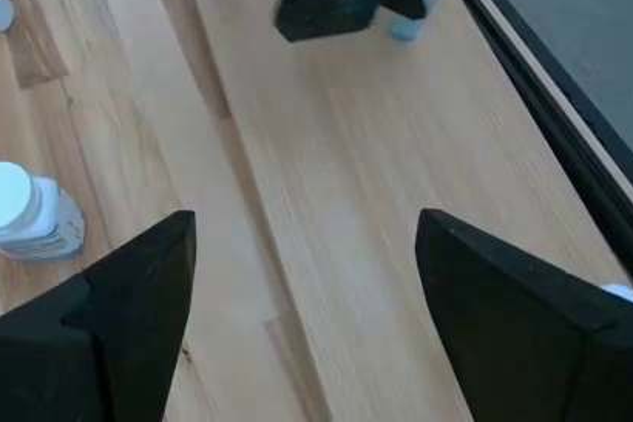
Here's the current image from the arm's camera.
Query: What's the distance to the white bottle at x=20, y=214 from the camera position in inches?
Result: Around 10.6 inches.
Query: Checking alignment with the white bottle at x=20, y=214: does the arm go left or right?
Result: From what I can see, left.
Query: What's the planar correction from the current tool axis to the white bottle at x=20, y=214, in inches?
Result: Move 5.6 inches to the left and 2.9 inches down.
